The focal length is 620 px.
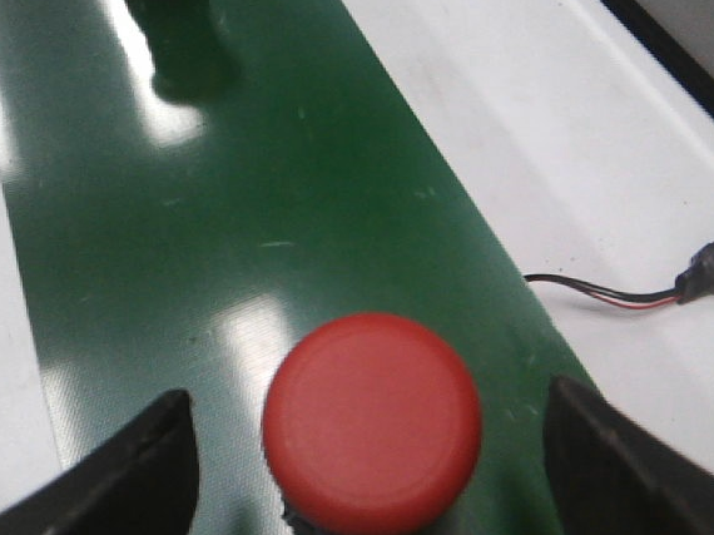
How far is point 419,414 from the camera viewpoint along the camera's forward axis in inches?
4.44

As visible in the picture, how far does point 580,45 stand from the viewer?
35.6 cm

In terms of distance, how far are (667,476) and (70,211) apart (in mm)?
200

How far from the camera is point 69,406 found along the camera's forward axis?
0.181m

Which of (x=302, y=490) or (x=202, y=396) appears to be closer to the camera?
(x=302, y=490)

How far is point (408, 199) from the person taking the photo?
218 millimetres

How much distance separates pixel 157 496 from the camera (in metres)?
0.096

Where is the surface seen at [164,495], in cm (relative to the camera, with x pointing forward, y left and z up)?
(9.9, 3.0, -3.6)

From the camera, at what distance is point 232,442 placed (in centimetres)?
17.6

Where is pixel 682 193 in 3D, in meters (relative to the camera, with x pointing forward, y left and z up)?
(0.307, -0.162, 0.037)

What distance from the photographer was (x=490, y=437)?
0.178 metres

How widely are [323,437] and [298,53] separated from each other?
7.37 inches

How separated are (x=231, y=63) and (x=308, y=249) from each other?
0.311 feet

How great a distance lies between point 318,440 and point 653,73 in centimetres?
32.4

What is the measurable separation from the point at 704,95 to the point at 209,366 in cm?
30.3

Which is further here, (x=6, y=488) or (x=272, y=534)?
(x=6, y=488)

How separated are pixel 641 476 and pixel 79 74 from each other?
0.244 meters

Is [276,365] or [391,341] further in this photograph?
[276,365]

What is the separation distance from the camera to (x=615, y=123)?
1.078ft

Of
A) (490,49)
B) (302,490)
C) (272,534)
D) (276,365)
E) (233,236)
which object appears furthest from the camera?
(490,49)

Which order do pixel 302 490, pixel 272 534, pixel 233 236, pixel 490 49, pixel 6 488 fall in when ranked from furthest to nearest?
pixel 490 49
pixel 6 488
pixel 233 236
pixel 272 534
pixel 302 490

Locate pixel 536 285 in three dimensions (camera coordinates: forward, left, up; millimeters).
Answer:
(277, -81, -8)

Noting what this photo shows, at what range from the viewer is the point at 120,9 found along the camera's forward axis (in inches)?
10.43
